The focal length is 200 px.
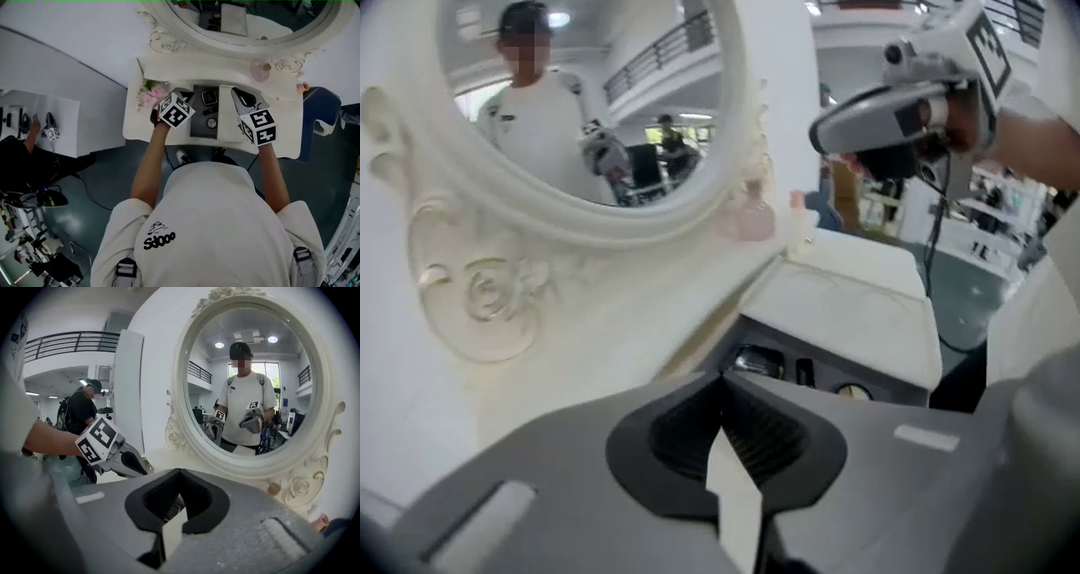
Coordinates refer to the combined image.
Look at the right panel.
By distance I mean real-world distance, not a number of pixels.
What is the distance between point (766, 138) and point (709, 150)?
0.169m

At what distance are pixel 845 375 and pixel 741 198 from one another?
0.335m

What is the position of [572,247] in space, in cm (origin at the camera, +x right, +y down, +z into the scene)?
(-16.0, -4.2, 18.2)

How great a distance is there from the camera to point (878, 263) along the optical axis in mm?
393

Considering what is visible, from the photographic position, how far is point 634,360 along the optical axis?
0.182 m

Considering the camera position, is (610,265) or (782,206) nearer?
(610,265)

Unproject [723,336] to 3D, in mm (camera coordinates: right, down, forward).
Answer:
(3, 61, 235)

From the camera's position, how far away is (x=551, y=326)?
0.608ft

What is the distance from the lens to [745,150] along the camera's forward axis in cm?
34.3

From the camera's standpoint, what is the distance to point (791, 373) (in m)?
0.235

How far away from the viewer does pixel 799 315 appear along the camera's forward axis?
0.741ft

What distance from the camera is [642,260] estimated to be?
0.265 meters

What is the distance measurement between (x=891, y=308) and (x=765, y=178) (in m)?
0.376

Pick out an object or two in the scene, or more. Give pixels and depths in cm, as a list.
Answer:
- box (821, 371): 22.6 cm

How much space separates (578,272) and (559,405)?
0.478ft

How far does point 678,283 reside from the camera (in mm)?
281

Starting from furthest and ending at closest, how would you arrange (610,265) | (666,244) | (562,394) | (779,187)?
(779,187)
(666,244)
(610,265)
(562,394)

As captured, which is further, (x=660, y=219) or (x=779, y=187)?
(x=779, y=187)
